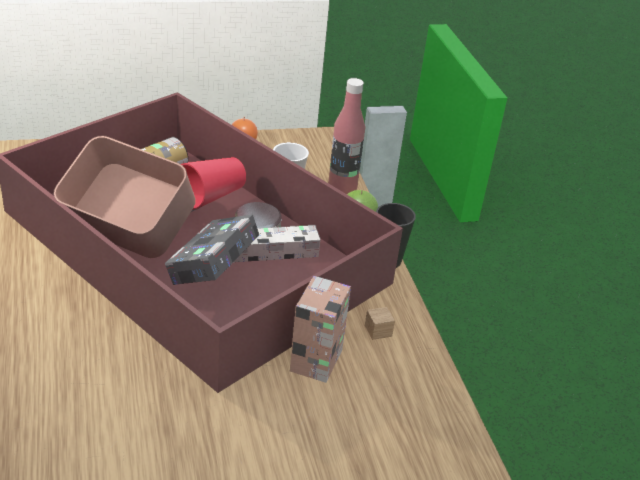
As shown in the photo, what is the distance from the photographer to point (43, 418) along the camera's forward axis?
1.262 metres

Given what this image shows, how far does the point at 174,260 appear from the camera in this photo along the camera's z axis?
4.618ft

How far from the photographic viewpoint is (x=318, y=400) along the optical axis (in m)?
1.335

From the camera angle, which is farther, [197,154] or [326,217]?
[197,154]

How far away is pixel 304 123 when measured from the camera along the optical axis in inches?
87.29

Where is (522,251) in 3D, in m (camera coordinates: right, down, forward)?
(0.737, 0.042, 3.271)

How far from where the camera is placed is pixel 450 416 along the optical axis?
1332 mm

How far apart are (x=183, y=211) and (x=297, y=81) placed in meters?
0.728

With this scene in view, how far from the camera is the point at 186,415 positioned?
128.9 cm

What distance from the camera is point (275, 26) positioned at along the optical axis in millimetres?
2045

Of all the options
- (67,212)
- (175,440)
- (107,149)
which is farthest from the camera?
(107,149)

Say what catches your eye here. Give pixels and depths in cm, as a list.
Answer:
- cup [214,179]: 159.1 cm
- box [319,328]: 130.8 cm

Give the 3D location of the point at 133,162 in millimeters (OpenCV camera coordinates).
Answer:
(-325, -135, 1569)

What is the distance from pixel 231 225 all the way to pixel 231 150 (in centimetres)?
30.2

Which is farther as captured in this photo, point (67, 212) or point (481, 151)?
point (481, 151)

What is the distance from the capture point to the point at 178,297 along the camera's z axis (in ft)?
4.303

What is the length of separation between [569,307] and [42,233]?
1996mm

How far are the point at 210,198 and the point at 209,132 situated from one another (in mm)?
231
